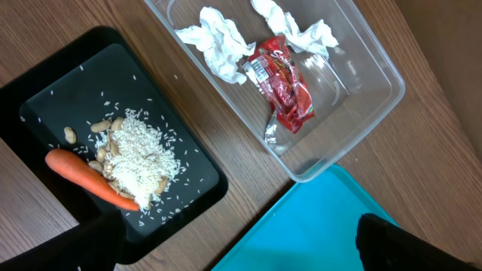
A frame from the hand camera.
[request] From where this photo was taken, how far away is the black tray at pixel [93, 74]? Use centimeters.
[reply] around 33 centimeters
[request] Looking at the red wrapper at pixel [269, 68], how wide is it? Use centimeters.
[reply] around 6 centimeters
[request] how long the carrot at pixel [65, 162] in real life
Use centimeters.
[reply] around 13 centimeters
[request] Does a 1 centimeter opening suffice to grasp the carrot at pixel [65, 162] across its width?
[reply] no
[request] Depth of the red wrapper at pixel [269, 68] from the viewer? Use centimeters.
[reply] around 35 centimeters
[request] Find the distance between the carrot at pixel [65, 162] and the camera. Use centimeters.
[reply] around 31 centimeters
